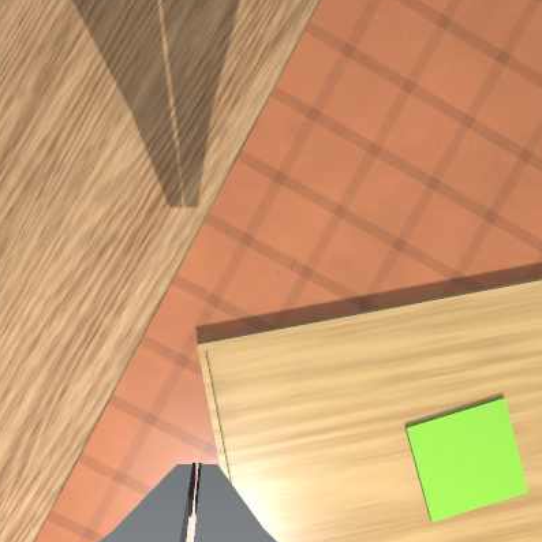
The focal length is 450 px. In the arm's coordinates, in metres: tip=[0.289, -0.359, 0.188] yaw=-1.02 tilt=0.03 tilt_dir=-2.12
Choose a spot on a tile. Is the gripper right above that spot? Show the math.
Tile: pixel (467, 459)
Spot straight below the gripper: (202, 386)
Offset right in the image: about 0.156 m
Offset up in the image: about -0.046 m
Image right, in the arm's axes = (cos(yaw), sin(yaw)) = (cos(-1.02), sin(-1.02)) = (0.523, -0.852)
Image up, in the arm's axes = (-sin(yaw), cos(yaw)) = (0.852, 0.523)
Move = offset right * image right + offset up * image up = 0.156 * (0.523, -0.852) + (-0.046) * (0.852, 0.523) = (0.042, -0.157) m
Goal = tip + move = (0.289, -0.359) + (0.042, -0.157) = (0.331, -0.516) m
Distance to move = sqrt(0.042^2 + (-0.157)^2) = 0.163 m
Lined up (within 0.02 m)? 0.163 >= 0.02, so no
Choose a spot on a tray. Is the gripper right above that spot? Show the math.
Tray: pixel (429, 359)
Spot straight below the gripper: (202, 386)
Offset right in the image: about 0.133 m
Offset up in the image: about 0.014 m
Image right, in the arm's axes = (cos(yaw), sin(yaw)) = (cos(-1.02), sin(-1.02)) = (0.523, -0.852)
Image up, in the arm's axes = (-sin(yaw), cos(yaw)) = (0.852, 0.523)
Move = offset right * image right + offset up * image up = 0.133 * (0.523, -0.852) + 0.014 * (0.852, 0.523) = (0.081, -0.106) m
Goal = tip + move = (0.289, -0.359) + (0.081, -0.106) = (0.370, -0.465) m
Distance to move = sqrt(0.081^2 + (-0.106)^2) = 0.133 m
Lined up (within 0.02 m)? 0.133 >= 0.02, so no
